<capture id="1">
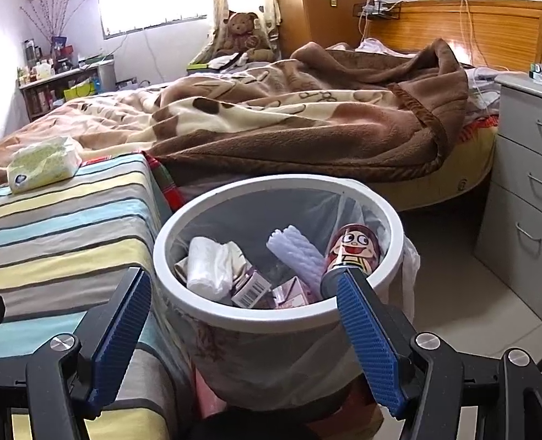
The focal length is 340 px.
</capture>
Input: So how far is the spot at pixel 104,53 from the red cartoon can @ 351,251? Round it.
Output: 289 centimetres
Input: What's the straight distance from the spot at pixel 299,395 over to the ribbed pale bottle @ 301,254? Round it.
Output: 14 centimetres
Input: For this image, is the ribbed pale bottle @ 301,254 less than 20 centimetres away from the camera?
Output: no
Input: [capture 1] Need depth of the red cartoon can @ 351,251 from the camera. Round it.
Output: 30 centimetres
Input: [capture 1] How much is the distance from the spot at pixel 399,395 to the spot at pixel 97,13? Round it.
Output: 309 centimetres
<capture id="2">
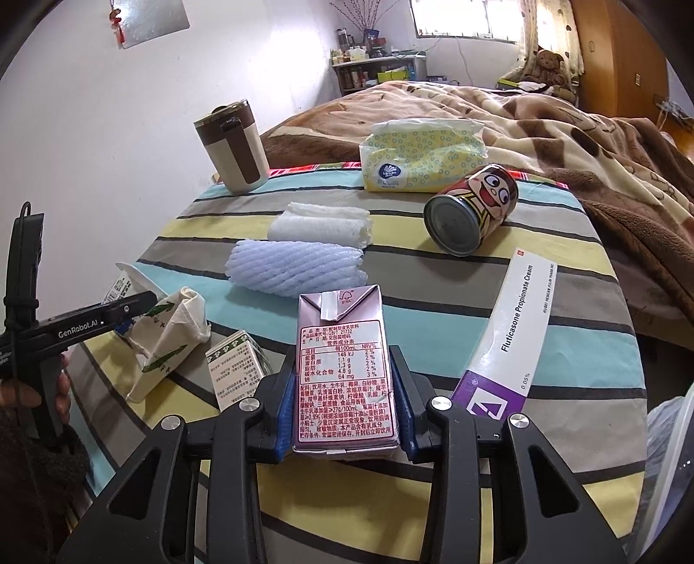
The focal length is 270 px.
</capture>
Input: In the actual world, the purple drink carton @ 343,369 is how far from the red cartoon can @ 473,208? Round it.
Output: 14 centimetres
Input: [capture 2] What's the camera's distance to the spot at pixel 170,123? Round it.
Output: 85 centimetres
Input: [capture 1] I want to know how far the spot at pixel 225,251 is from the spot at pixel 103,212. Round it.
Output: 17 centimetres
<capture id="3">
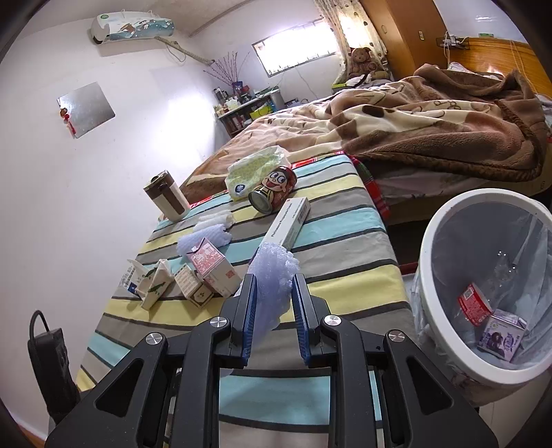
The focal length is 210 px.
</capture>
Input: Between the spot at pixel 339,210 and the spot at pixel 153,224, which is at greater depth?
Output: the spot at pixel 153,224
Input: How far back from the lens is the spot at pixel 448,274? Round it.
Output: 21 centimetres
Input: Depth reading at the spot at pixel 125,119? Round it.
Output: 117 centimetres
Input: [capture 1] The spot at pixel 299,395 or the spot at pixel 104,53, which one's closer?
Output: the spot at pixel 299,395
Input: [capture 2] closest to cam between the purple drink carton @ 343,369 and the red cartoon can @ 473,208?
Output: the purple drink carton
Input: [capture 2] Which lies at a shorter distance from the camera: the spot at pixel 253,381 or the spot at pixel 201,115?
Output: the spot at pixel 253,381
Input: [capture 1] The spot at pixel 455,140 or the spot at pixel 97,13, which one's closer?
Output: the spot at pixel 455,140
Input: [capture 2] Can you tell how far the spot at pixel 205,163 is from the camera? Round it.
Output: 111 centimetres
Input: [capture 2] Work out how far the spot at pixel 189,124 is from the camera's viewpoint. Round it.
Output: 94 centimetres
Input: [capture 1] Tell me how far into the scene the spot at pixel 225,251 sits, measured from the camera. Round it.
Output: 36 centimetres
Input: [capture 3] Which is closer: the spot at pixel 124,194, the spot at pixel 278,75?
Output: the spot at pixel 124,194
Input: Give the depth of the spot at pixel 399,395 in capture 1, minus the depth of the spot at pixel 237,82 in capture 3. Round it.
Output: -218 centimetres
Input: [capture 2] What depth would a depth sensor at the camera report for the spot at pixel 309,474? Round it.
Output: 11 centimetres
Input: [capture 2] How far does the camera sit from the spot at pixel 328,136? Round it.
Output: 51 centimetres
